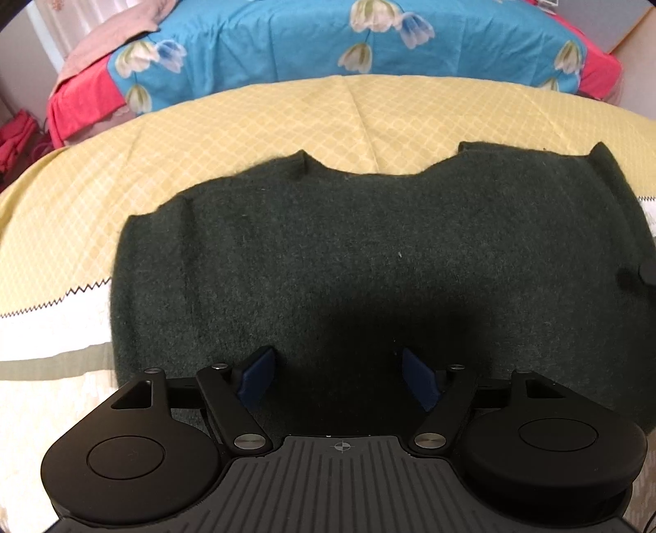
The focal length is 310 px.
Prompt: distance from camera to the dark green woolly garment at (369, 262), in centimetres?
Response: About 18.0 cm

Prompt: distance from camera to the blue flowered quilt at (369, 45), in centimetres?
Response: About 55.5 cm

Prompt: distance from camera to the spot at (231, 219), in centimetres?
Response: About 18.8 cm

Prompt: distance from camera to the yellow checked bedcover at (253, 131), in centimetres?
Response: About 23.9 cm

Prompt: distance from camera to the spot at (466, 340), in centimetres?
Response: About 16.2 cm

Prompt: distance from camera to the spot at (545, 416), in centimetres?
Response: About 6.0 cm

